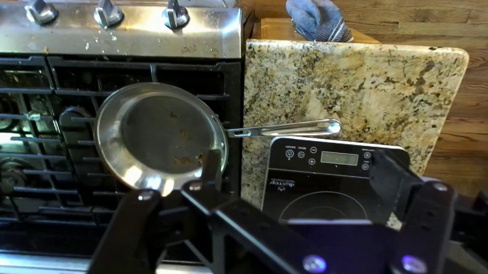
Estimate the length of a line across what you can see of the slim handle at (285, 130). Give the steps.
Physical span ≈ 21.3 cm
Edge pixels: (227, 136), (341, 125)
Span in the image = √((341 - 227)² + (136 - 125)²) = 115 px
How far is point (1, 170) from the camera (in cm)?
70.6
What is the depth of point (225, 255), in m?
0.101
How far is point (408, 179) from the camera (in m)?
0.126
